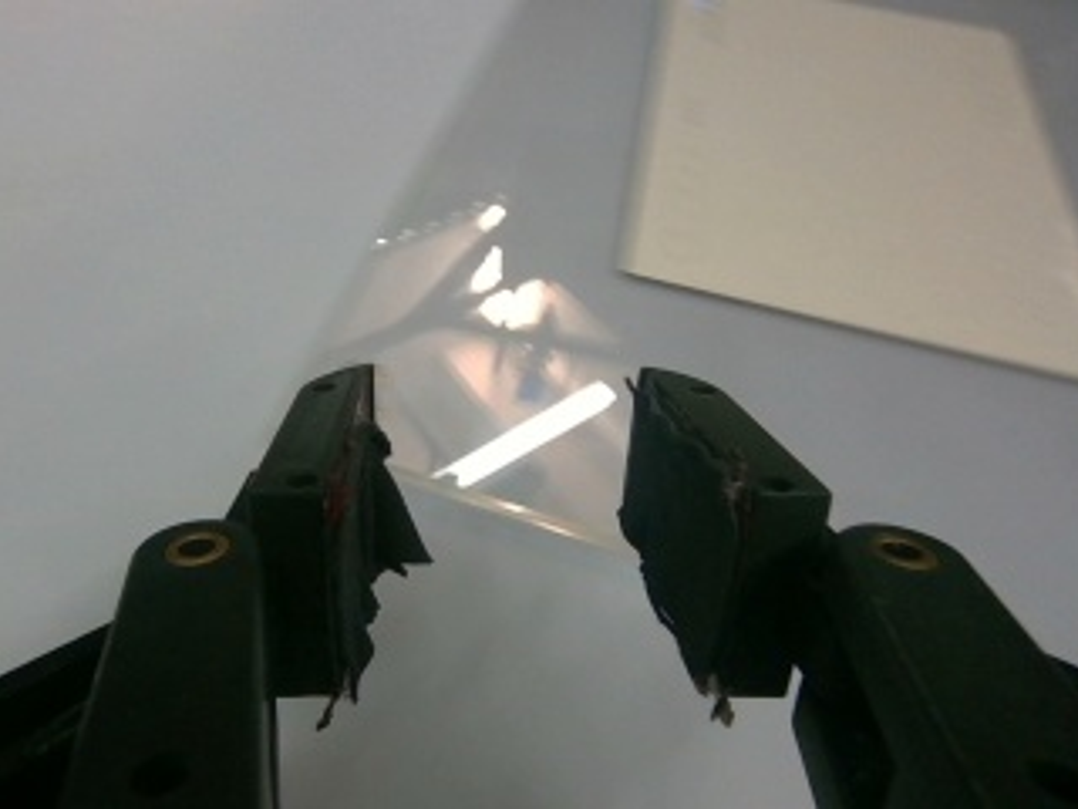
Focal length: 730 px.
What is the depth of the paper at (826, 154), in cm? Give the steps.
Real size ≈ 13.7 cm
Edges: (643, 111), (1075, 214)
Size in pixels = √((1075 - 643)² + (214 - 111)²) = 444 px
Depth = focal length · real size / size in pixels = 730 · 13.7 / 444 = 22.5 cm
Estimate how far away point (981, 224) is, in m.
0.220
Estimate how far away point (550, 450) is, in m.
0.165
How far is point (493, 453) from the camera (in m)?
0.164
